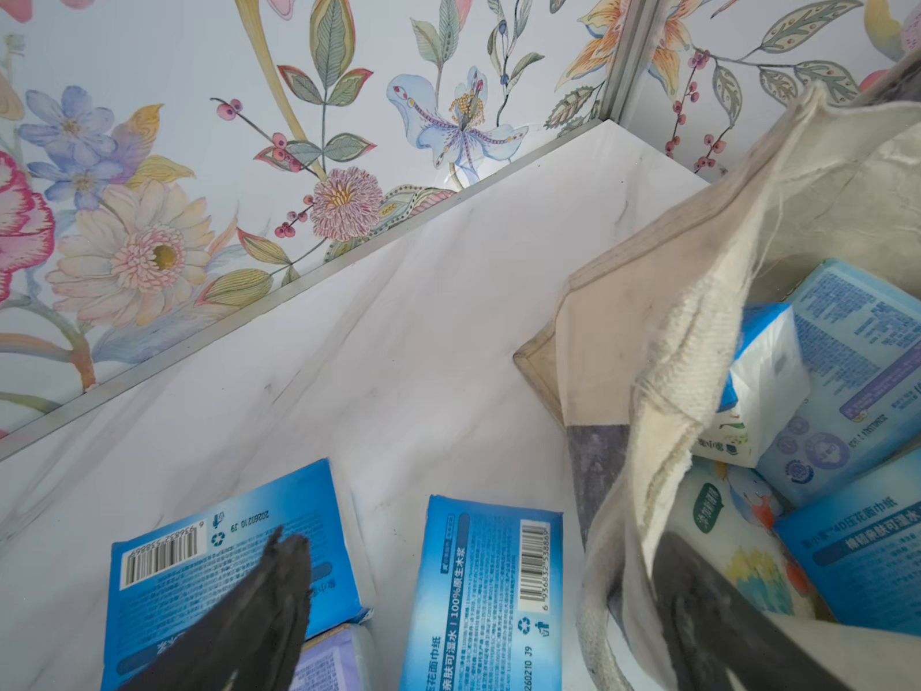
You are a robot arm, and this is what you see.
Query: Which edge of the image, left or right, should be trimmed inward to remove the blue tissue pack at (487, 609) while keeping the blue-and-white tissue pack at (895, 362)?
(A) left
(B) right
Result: (A)
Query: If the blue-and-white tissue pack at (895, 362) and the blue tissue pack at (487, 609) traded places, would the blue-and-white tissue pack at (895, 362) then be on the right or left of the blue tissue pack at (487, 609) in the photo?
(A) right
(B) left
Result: (B)
